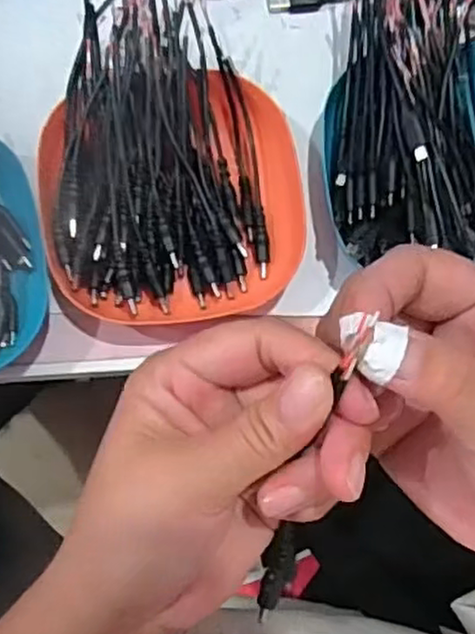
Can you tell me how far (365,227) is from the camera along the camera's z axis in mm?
377

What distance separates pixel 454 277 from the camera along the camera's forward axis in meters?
0.23

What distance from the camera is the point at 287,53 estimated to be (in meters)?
0.45

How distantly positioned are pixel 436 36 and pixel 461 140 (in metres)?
0.06

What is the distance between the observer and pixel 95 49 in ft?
1.29

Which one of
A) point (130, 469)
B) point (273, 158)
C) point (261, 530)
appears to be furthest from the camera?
point (273, 158)

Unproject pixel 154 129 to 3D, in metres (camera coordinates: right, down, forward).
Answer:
(-0.045, -0.098, 0.388)

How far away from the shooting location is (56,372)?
1.294ft

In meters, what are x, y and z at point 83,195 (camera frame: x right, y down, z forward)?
(-0.081, -0.062, 0.377)

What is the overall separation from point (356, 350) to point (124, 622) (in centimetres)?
12.0

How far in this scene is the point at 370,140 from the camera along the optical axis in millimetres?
391

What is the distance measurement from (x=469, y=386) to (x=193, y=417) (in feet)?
0.29

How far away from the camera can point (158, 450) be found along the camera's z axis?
0.22 m

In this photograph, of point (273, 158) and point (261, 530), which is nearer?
point (261, 530)

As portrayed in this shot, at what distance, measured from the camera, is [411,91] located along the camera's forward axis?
392mm

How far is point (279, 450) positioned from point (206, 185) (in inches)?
8.52

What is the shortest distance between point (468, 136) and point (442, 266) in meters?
0.20

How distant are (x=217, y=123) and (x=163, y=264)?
0.08m

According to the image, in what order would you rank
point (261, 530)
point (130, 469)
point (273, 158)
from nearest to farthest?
point (130, 469)
point (261, 530)
point (273, 158)

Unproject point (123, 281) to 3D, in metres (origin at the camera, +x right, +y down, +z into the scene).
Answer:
(-0.060, -0.017, 0.369)

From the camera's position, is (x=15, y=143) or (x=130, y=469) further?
(x=15, y=143)

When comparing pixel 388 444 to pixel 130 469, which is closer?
pixel 130 469

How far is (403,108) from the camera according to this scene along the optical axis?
38.9cm
